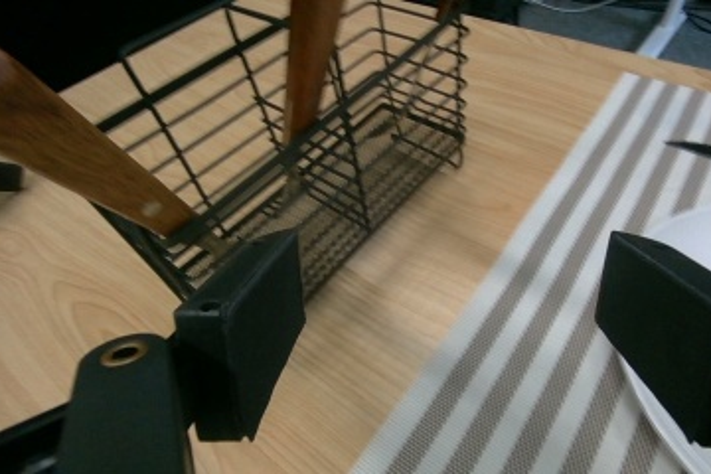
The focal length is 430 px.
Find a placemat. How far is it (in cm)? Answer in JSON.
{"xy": [518, 405], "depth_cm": 22.1}
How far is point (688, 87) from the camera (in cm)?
37.8
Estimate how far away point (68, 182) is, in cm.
10.1
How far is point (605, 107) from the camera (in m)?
0.37
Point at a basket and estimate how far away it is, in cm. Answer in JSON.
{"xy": [386, 103], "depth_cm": 34.4}
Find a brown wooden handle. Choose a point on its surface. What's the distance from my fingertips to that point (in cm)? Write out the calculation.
Where the fingertips would meet: pixel (441, 269), depth ~ 11.2 cm
Brown wooden handle: pixel (44, 135), depth ~ 8.7 cm
Forward = object depth - fingertip depth = 8.7 - 11.2 = -2.5 cm
Right of the fingertips ~ -8.3 cm
Down from the fingertips ~ -2.9 cm
Straight-line distance = sqrt(forward**2 + right**2 + down**2) = sqrt((-2.5)**2 + (-8.3)**2 + (-2.9)**2) = 9.1 cm
